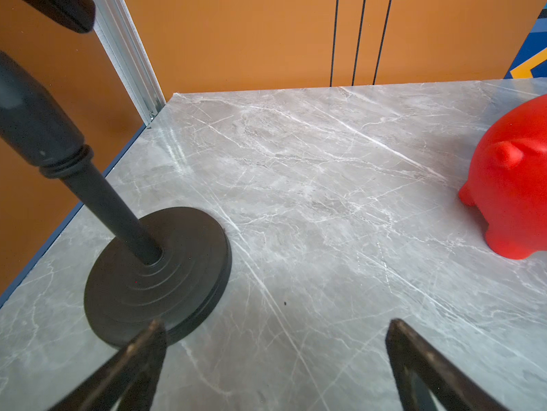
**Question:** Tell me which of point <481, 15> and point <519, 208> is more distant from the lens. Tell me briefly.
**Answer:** Looks like point <481, 15>.

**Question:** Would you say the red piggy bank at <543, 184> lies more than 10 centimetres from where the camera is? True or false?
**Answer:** True.

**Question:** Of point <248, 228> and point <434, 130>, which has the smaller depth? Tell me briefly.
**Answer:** Point <248, 228> is closer to the camera.

